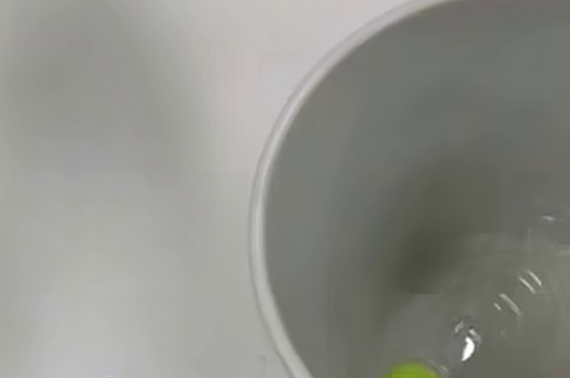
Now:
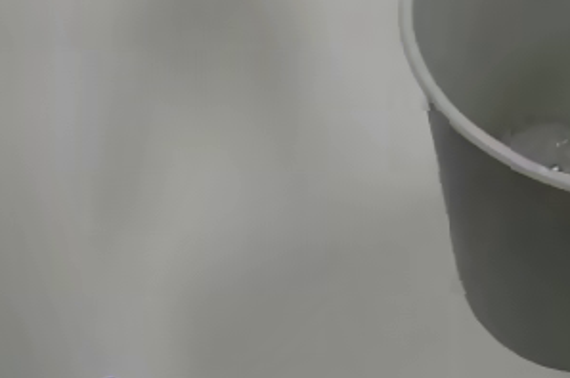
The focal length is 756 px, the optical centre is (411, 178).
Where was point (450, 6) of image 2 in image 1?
[322, 169]
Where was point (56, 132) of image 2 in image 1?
out of view
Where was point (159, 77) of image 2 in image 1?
[36, 153]
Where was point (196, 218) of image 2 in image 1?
[94, 330]
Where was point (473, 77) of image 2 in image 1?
[366, 205]
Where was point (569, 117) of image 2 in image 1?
[486, 197]
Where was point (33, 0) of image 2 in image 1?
out of view
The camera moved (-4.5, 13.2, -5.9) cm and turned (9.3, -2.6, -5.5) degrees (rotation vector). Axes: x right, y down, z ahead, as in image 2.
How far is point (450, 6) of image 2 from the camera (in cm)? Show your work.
Same point in image 1: (322, 169)
Lens distortion: small
Without the rotation = (322, 169) rotated by (-9.3, 2.6, 5.5) degrees = (351, 285)
Disparity in y = 285 - 6 = 279 px
Pixels from centre = 285 - 178 = 107 px
Depth = (focal length * move down - pixels from centre * move ahead) / disparity = (756 * 13.2 - 107 * (-5.9)) / 279 = (9979.2 - (-631.3)) / 279 = 10610.5 / 279 = 38.0 cm
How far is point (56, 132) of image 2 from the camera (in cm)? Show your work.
Same point in image 1: out of view, so can't triangulate
Estimated depth ~ 59.5 cm
